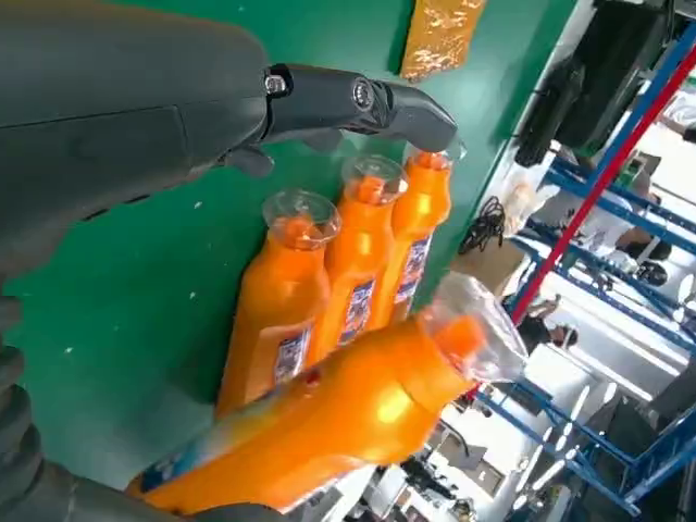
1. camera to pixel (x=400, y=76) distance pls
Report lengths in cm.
It's 42.6 centimeters away.
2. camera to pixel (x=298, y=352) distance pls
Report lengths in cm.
It's 42.8 centimeters away.
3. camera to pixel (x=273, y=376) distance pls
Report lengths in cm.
It's 42.3 centimeters away.
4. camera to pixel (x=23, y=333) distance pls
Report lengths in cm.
It's 27.0 centimeters away.
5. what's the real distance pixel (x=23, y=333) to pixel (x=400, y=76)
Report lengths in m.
About 0.356 meters.
